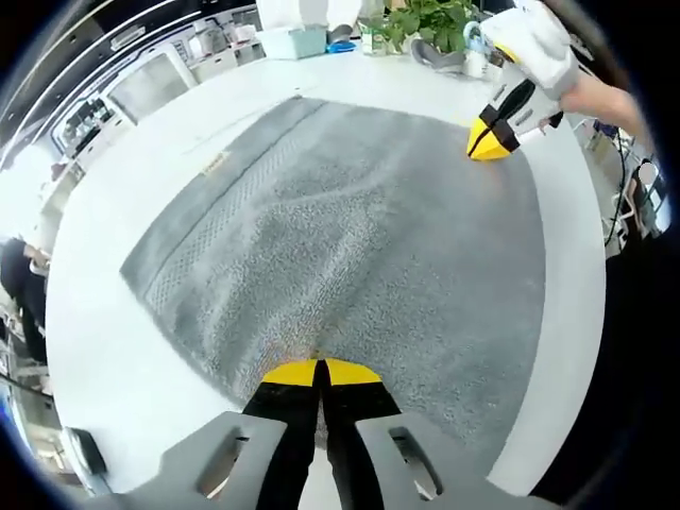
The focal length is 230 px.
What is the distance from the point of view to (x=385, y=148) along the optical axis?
206 mm

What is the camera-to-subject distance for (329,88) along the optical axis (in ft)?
1.04

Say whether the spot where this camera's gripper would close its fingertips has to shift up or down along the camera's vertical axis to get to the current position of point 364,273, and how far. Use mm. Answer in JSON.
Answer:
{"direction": "up", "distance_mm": 40}

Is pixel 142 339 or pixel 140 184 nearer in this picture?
pixel 142 339

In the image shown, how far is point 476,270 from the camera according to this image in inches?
5.34

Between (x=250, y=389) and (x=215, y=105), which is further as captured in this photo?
(x=215, y=105)

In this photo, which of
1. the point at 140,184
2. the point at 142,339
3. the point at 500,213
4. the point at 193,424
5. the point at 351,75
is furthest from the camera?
the point at 351,75

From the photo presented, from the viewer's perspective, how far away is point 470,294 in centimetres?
12.8

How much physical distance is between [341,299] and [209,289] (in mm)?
94

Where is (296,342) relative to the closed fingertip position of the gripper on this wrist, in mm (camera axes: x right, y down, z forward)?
(-16, -1, 1)

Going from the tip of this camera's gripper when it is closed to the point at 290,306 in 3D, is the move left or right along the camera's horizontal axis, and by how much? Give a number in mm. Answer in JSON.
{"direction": "left", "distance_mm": 21}

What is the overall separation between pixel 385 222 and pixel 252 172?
0.457 feet

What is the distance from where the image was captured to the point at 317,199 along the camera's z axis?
17.7 cm

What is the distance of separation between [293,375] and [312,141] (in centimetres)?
22.2

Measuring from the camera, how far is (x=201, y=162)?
238 mm

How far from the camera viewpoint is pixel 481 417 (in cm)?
8.9

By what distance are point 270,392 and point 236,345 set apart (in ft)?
0.21

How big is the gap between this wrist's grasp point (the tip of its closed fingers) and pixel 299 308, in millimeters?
27

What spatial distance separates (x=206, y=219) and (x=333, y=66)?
0.52 metres

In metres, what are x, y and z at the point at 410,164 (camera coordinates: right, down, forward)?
(0.078, -0.089, 0.191)

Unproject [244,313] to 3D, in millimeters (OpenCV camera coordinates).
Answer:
(-54, 36, 135)

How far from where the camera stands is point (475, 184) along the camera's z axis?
0.17 metres

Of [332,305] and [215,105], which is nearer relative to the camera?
[332,305]

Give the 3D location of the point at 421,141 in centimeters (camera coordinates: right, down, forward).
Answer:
(10.3, -12.8, 21.0)

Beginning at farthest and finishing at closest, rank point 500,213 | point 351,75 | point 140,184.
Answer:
1. point 351,75
2. point 140,184
3. point 500,213

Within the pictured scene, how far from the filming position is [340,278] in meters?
0.14

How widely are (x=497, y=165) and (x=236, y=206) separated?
28.5cm
